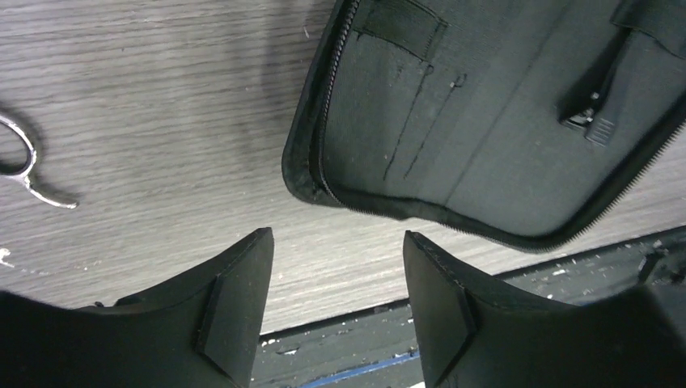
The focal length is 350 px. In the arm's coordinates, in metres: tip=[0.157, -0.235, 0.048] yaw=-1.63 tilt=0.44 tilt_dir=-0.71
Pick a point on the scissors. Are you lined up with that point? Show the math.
Scissors: at (20, 174)
Going straight down, the gripper lands at: (316, 195)
Gap right in the picture ≈ -0.117 m
Gap up in the picture ≈ 0.030 m
Picture right, in the arm's axes = (cos(yaw), sin(yaw)) = (cos(-1.63), sin(-1.63)) = (-0.059, -0.998)
Picture up, in the arm's axes = (-sin(yaw), cos(yaw)) = (0.998, -0.059)
Move = gap right * picture right + gap up * picture up = -0.117 * (-0.059, -0.998) + 0.030 * (0.998, -0.059) = (0.037, 0.115) m
New position = tip + move = (0.157, -0.235) + (0.037, 0.115) = (0.194, -0.120) m
Distance to move = sqrt(0.037^2 + 0.115^2) = 0.121 m
Lined up (within 0.02 m)? 0.121 >= 0.02, so no
